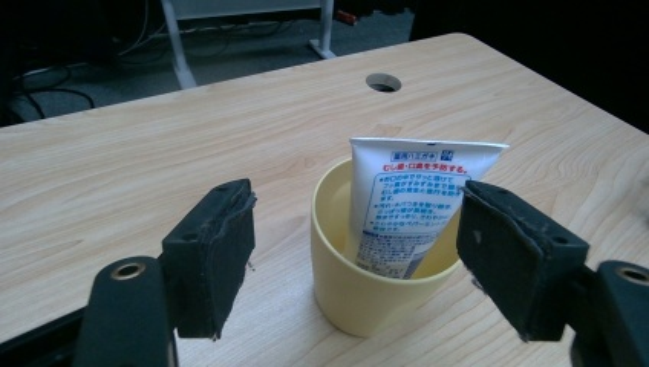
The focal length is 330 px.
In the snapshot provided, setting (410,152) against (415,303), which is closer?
(410,152)

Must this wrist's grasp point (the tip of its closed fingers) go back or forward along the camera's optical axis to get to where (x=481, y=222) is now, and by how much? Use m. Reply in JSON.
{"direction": "back", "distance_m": 0.025}

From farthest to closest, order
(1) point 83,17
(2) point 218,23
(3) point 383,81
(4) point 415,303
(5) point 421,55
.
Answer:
(2) point 218,23
(1) point 83,17
(5) point 421,55
(3) point 383,81
(4) point 415,303

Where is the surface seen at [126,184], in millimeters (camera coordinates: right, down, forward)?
(-179, 0, 299)

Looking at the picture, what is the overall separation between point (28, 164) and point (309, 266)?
0.909 ft

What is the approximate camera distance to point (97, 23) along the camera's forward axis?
121.3cm

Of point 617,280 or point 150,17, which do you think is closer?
point 617,280

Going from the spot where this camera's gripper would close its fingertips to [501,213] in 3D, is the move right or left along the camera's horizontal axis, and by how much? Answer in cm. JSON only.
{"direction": "right", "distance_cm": 3.4}

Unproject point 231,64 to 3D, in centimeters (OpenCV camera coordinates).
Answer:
(-47.2, -60.5, 168.3)

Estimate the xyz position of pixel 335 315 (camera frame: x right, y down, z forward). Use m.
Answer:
(0.007, 0.086, 0.215)

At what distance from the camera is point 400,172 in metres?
0.136

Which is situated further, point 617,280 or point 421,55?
point 421,55

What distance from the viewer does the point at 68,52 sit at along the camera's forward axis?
4.513 feet

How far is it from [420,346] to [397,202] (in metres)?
0.139

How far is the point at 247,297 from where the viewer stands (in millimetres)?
241

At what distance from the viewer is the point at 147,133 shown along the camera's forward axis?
0.346 meters

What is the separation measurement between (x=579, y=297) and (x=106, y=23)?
1563 mm

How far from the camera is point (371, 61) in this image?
493 millimetres

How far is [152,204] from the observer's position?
0.287 meters

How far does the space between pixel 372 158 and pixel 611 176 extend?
381 mm

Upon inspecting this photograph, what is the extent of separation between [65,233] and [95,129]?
0.130 metres

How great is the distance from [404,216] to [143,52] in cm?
192.3

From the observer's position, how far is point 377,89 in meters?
0.445

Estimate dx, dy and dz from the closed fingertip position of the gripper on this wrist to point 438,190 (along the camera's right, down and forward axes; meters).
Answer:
(0.039, -0.005, 0.027)

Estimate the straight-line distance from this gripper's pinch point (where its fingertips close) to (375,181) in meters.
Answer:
0.025

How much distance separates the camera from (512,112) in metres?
0.433

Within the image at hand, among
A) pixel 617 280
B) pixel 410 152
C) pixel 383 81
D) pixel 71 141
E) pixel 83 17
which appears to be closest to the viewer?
pixel 617 280
